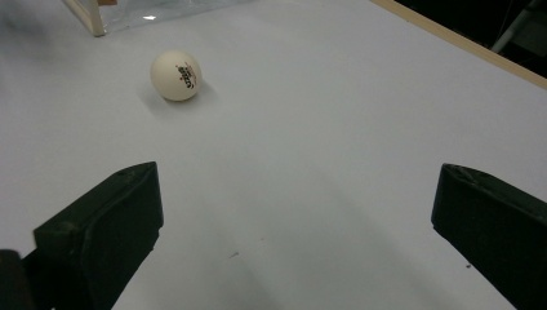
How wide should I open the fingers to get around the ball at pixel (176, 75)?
3.7 centimetres
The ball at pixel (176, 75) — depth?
21.0 centimetres
